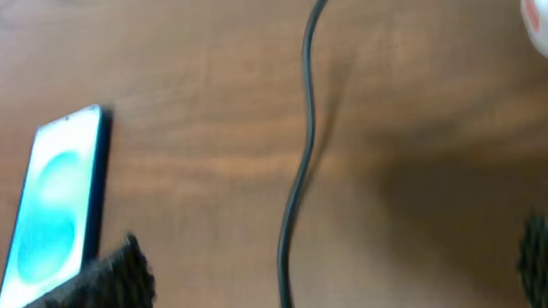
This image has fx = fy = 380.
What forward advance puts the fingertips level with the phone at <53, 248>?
0.124m ahead.

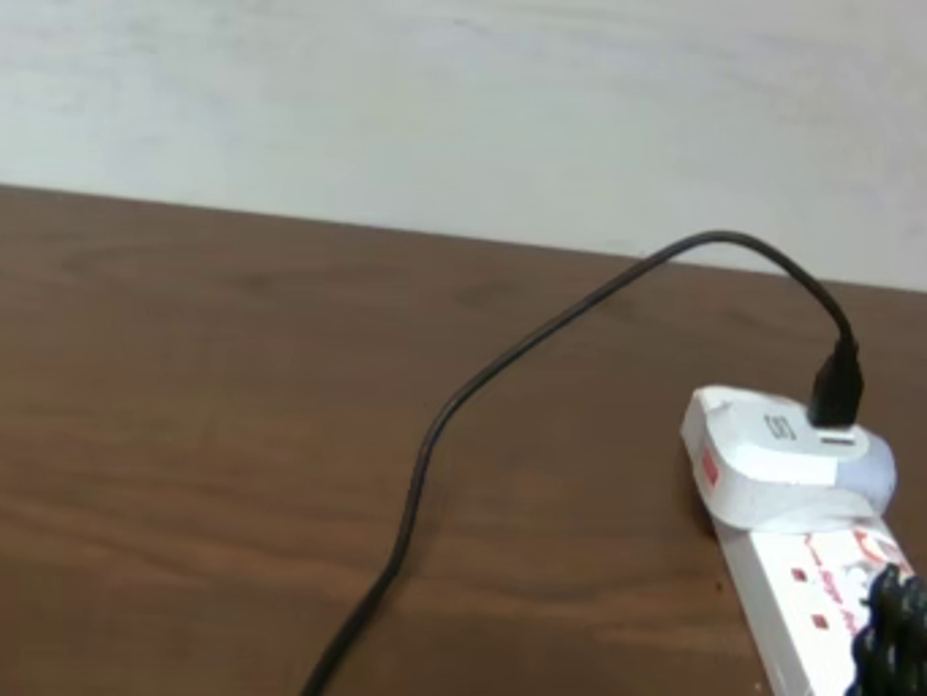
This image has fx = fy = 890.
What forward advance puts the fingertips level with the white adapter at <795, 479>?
0.209m ahead.

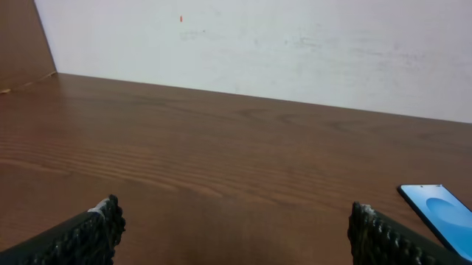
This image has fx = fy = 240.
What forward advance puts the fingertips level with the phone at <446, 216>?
0.165m ahead.

